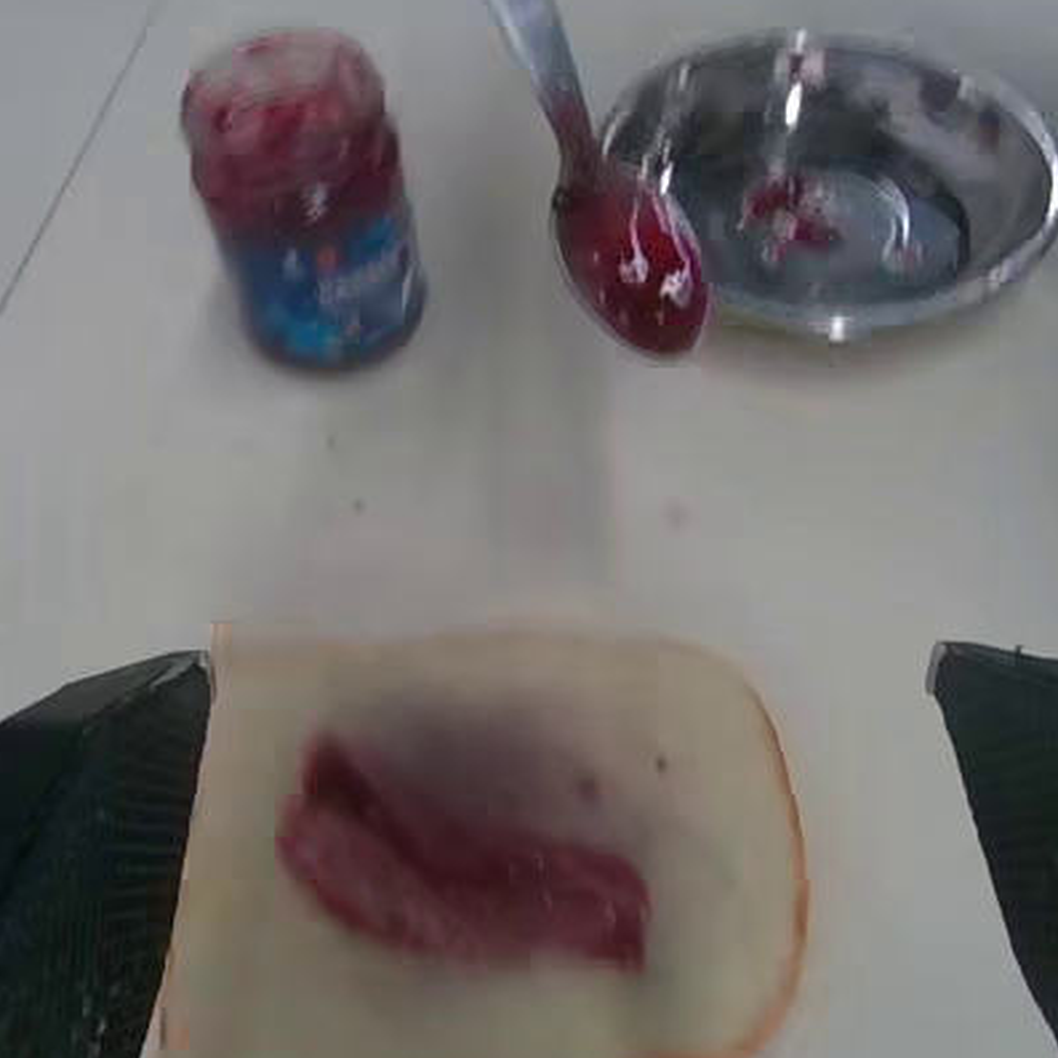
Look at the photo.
### Please tell me the depth of the jam jar as seen from the camera. (in centimeters) Format: JSON
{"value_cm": 27.1}

### Does the jam jar fit in 9.2 cm of space side to side? Format: JSON
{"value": true}

### Give me a length estimate for the jam jar. (in centimeters) Format: JSON
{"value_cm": 9.1}

